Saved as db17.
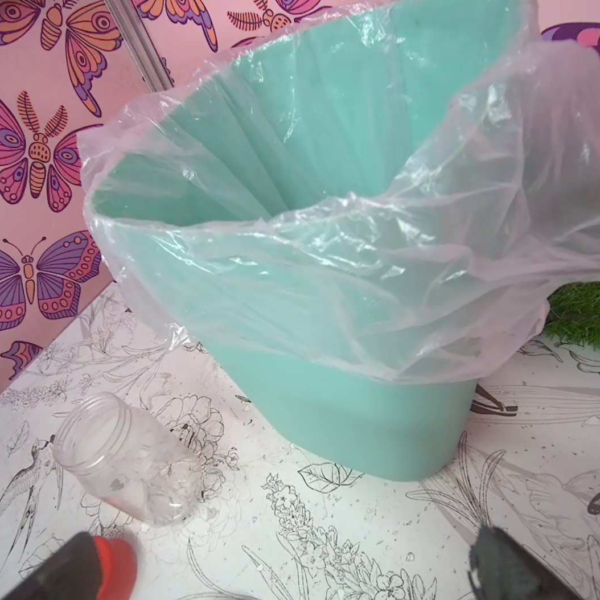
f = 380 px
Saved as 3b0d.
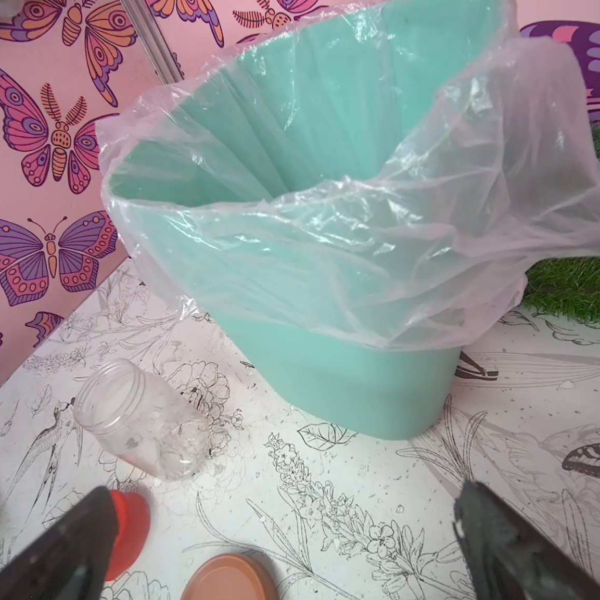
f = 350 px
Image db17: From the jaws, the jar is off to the left as seen in the photo.
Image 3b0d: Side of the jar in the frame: left.
